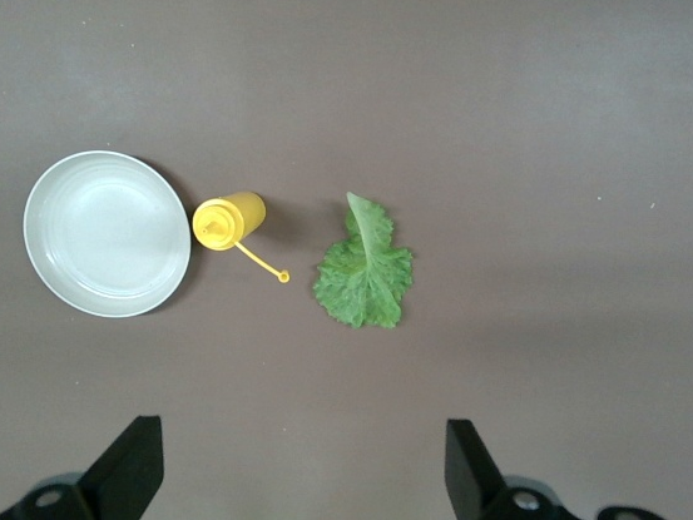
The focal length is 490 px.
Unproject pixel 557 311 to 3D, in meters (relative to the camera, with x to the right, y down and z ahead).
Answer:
(0.260, 0.063, 0.602)

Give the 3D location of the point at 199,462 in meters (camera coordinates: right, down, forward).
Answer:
(-0.198, 0.274, 0.652)

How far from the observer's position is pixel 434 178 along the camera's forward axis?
1.865 feet

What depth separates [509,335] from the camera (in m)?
0.609

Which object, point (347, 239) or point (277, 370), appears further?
point (277, 370)

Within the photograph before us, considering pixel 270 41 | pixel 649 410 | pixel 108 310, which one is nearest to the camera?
pixel 270 41

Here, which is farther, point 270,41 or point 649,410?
point 649,410

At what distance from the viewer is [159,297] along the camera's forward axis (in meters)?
0.579

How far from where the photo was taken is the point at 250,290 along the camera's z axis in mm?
599

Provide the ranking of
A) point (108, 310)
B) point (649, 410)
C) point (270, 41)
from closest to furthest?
point (270, 41)
point (108, 310)
point (649, 410)

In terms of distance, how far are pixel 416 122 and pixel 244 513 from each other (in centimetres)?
56.5

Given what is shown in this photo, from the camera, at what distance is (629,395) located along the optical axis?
625 millimetres

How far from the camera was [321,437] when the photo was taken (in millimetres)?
642

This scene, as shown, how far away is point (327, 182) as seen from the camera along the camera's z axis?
57.1 centimetres

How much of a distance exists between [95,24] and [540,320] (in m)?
0.628

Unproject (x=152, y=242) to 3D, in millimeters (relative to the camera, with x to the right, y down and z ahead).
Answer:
(-234, -21, 580)

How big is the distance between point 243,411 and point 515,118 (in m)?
0.494

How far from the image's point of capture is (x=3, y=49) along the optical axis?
54.1 centimetres

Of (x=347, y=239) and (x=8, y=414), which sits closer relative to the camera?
(x=347, y=239)

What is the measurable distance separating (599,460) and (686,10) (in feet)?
1.814

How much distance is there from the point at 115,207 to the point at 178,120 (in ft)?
0.421

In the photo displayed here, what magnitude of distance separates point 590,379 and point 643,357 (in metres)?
0.070

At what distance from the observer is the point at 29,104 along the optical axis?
554 millimetres
